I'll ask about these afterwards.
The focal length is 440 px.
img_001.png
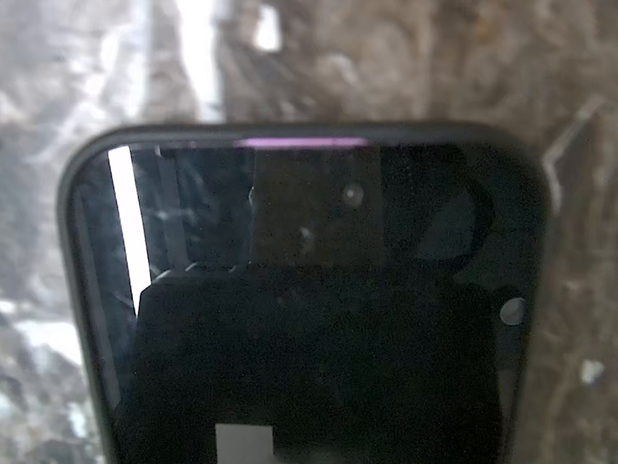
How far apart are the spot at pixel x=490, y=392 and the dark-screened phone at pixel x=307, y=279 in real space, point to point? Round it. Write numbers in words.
four centimetres
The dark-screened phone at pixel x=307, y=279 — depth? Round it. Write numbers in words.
eight centimetres
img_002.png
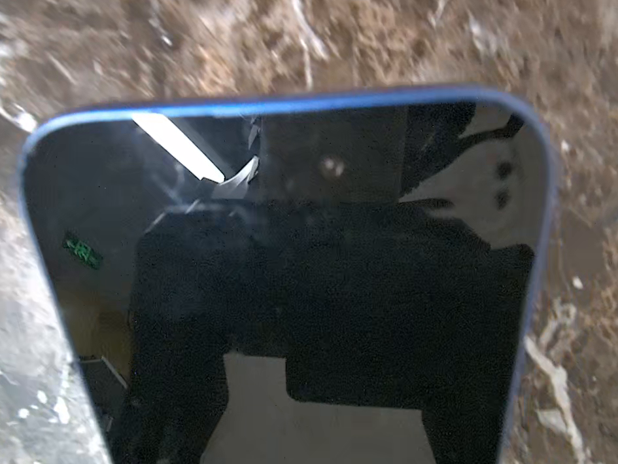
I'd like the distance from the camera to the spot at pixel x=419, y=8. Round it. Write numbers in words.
twenty centimetres
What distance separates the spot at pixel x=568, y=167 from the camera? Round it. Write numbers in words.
nineteen centimetres
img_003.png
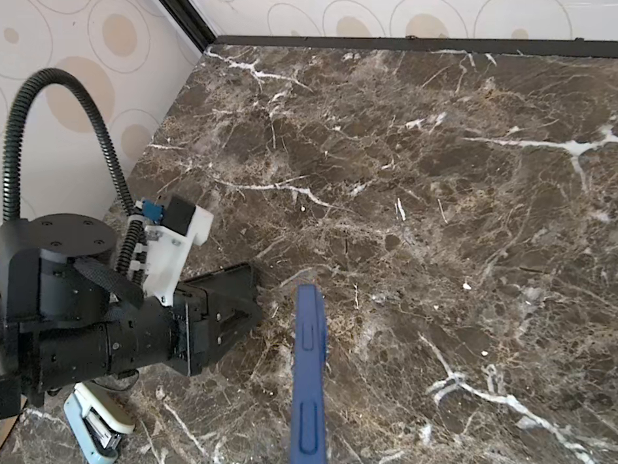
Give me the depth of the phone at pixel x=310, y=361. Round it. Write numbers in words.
twelve centimetres
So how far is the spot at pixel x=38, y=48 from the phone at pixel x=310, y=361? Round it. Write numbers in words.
seventy-one centimetres
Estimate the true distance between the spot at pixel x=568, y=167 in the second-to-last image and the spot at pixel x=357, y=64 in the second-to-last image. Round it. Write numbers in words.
ten centimetres
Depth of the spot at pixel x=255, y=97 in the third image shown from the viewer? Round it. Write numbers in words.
sixty-five centimetres
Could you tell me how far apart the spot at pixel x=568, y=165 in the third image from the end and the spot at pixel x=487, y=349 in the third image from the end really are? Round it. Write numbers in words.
three centimetres
